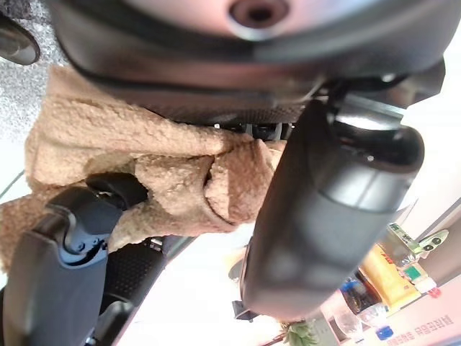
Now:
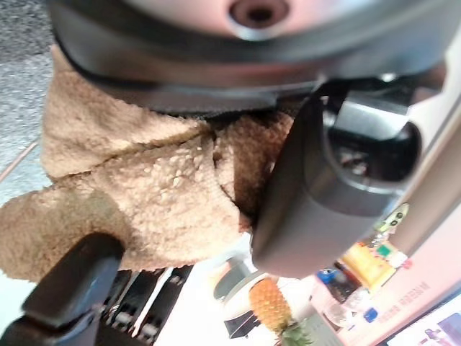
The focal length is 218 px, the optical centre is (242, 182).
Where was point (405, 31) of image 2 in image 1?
on the gripper
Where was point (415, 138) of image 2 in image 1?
on the gripper
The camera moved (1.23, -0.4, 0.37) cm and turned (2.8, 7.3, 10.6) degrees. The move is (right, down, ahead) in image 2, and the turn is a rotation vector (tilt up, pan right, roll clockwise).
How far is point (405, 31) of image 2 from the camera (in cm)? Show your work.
In image 1: it moves with the camera, so can't triangulate
Estimated depth ≈ 4.0 cm
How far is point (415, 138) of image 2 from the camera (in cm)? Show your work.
In image 1: it moves with the camera, so can't triangulate
Estimated depth ≈ 5.3 cm
